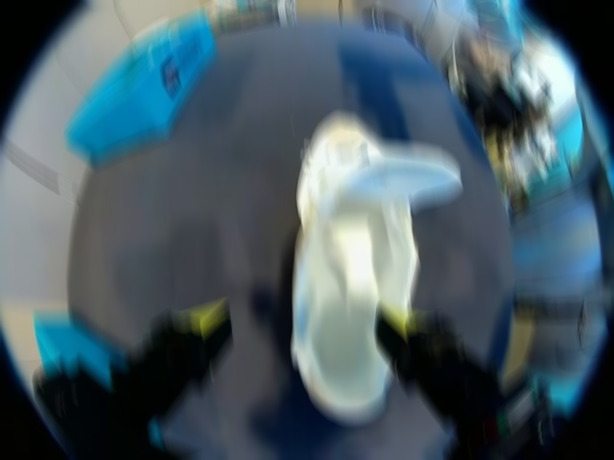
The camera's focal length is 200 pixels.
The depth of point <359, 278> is 19.7 centimetres.
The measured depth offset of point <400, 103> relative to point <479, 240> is 6.0 centimetres.
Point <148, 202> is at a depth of 24.9 centimetres.
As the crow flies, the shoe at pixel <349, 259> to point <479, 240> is 22.6 centimetres.
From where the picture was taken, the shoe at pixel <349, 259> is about 20.2 centimetres away.
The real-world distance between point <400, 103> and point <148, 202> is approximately 46.9 centimetres.
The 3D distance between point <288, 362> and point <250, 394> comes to 7.2 centimetres.
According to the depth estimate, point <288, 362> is 20.0 centimetres from the camera.
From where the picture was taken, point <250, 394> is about 18.8 centimetres away.
